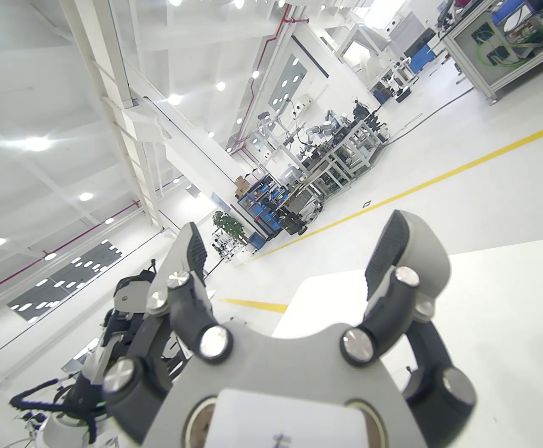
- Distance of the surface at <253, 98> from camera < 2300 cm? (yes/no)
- yes
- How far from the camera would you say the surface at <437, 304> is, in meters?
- 0.355 m
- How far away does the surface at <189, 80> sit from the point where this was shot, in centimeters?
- 734.5 cm
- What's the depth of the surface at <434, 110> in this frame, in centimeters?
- 359.2 cm
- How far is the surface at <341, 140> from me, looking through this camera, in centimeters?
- 404.4 cm
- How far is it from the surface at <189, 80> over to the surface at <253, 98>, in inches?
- 131.2 in
